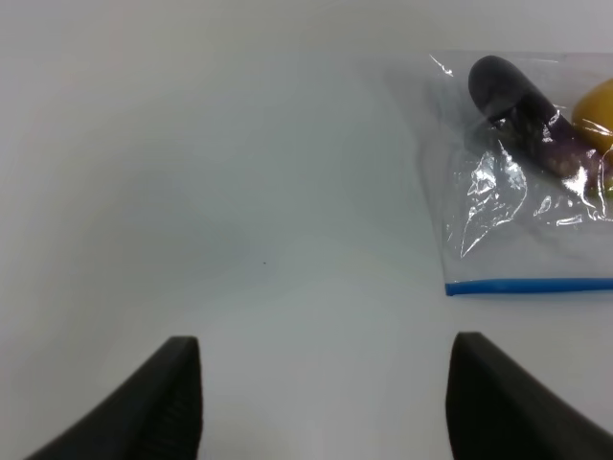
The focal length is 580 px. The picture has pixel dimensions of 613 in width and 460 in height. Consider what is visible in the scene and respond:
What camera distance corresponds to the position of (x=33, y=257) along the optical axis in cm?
38.4

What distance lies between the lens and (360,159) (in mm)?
456

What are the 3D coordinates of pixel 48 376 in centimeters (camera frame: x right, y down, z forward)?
(-15.1, 8.1, 33.5)

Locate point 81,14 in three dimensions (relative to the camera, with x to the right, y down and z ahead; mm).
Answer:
(-216, -205, 551)

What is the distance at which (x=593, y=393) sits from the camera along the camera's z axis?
1.140ft

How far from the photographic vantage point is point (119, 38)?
20.94 inches

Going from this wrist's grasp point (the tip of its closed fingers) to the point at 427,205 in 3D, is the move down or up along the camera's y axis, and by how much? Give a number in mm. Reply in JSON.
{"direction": "up", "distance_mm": 51}

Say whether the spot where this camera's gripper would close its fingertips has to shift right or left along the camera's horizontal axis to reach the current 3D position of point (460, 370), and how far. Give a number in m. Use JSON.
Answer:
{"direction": "right", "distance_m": 0.026}

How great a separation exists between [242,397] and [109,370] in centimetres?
7.9

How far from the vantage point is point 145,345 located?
350mm

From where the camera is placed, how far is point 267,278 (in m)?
0.384

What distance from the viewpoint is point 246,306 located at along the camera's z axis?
370 millimetres

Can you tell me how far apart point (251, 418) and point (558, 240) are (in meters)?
0.249

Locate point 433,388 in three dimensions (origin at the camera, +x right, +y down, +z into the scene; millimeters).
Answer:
(71, 91, 343)

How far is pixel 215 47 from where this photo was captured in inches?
20.98

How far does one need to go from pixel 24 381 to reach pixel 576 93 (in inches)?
18.65

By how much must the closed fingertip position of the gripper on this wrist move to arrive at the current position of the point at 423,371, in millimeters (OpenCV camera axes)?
(64, 52, 226)

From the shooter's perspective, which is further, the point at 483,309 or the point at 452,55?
the point at 452,55

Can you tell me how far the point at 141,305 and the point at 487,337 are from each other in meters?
0.218

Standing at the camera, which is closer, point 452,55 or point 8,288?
point 8,288

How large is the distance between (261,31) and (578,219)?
326 millimetres

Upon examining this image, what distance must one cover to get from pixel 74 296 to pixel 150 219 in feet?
0.240

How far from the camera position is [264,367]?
1.133 feet

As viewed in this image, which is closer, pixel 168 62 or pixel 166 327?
pixel 166 327

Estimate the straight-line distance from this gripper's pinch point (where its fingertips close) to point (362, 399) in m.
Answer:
0.225
